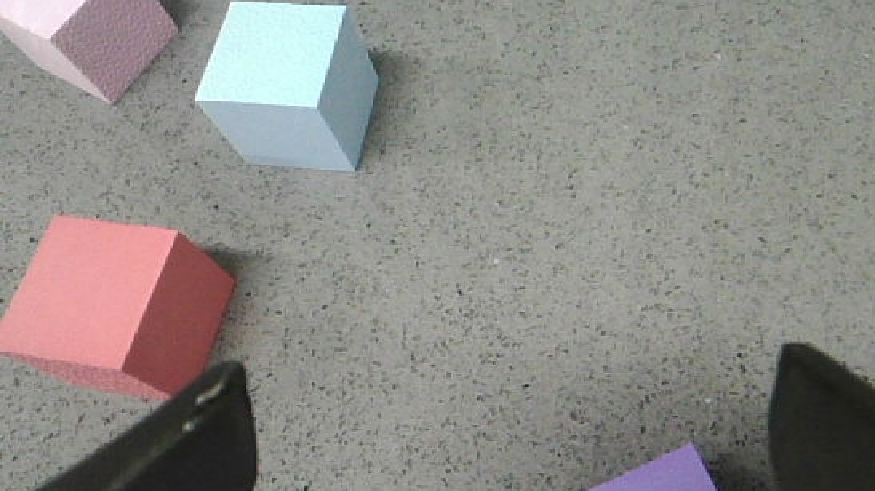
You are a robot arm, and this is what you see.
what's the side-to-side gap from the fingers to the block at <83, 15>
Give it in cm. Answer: 22.1 cm to the left.
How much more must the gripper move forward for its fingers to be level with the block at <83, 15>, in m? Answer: 0.313 m.
